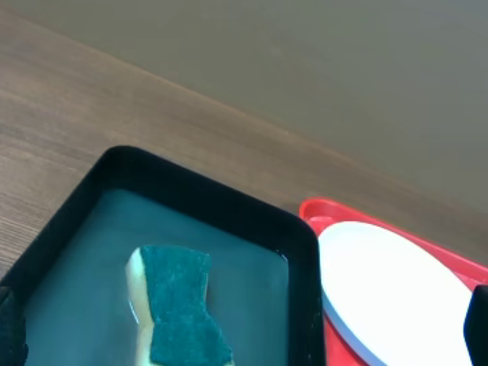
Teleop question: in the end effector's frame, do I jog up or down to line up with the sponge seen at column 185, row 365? down
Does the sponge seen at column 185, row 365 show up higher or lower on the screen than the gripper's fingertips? lower
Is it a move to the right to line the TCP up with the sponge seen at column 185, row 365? nope
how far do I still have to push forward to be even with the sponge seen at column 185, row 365 9.3 centimetres
